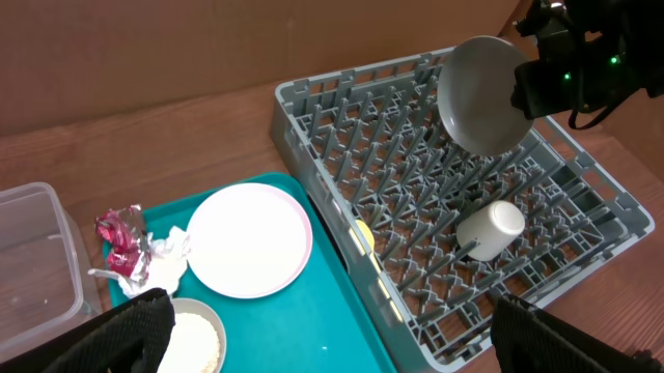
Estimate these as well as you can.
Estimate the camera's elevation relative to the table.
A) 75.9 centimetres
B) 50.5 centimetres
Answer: B
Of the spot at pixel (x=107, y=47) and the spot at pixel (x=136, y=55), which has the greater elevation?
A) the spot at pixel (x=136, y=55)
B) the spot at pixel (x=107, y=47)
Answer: B
